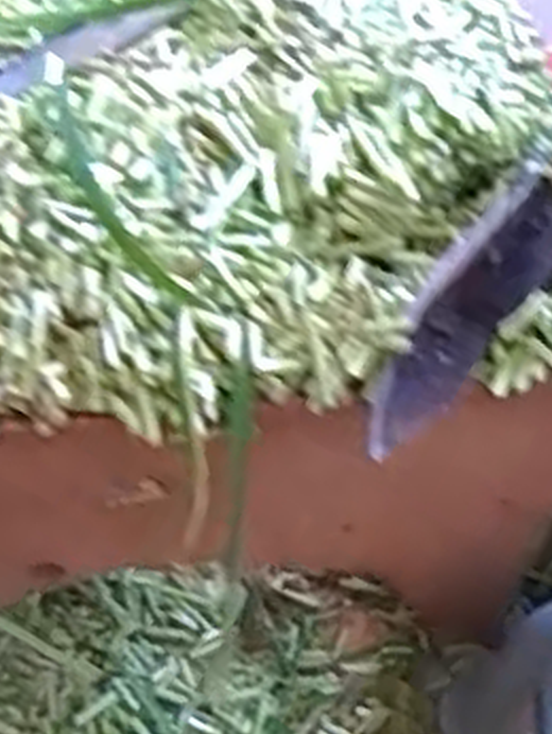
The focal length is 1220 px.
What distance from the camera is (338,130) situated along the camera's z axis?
1.751ft

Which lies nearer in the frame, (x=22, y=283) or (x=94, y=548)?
(x=22, y=283)

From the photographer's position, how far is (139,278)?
0.484 meters

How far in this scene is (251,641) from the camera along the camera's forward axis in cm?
74.1

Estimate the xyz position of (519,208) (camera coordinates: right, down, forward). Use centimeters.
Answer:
(10.5, -6.9, 53.7)

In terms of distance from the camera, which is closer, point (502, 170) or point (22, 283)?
point (22, 283)

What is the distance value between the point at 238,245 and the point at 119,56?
4.52 inches

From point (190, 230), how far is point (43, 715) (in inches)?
13.10

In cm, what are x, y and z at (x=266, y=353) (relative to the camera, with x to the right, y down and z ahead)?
(-0.4, -0.5, 48.9)

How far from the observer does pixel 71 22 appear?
1.900 feet

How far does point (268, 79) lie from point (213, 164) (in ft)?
0.177

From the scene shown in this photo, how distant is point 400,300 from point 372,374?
0.033m

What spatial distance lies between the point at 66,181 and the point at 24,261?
4.0 centimetres

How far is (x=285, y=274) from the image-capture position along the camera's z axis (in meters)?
0.508

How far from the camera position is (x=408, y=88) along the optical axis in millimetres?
534

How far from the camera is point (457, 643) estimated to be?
29.17 inches

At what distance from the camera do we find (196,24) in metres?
0.565

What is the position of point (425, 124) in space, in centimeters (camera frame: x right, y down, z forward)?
(6.3, -10.3, 52.5)

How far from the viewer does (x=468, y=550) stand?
63.1cm

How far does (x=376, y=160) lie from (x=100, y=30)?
0.492ft
